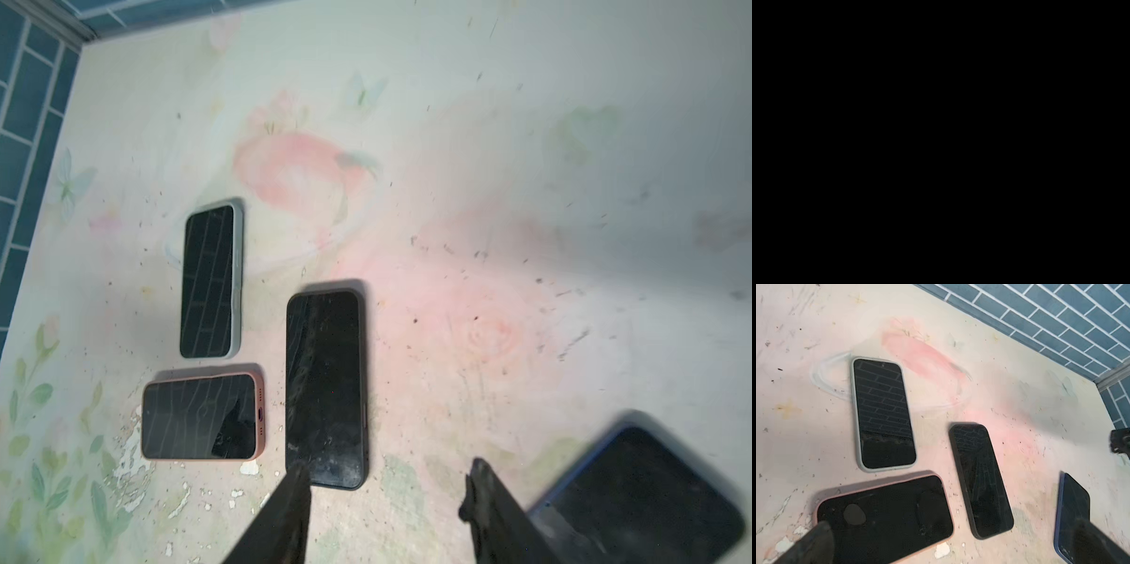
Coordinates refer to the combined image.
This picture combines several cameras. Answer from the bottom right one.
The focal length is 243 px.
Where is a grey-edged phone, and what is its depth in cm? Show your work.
Pixel: (884, 418)
Edges: (875, 359), (888, 469)
Size in pixels = sqrt((888 - 875)^2 + (469 - 359)^2) = 111 px
Physical size ≈ 14.7 cm
Distance = focal length * physical size / size in pixels = 243 * 14.7 / 111 = 32.2 cm
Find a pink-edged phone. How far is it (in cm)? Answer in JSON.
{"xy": [884, 523], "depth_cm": 25.7}
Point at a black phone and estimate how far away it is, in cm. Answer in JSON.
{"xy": [979, 480], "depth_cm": 35.5}
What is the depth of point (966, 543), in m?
0.308
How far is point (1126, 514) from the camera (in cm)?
54.3
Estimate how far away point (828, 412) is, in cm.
29.1
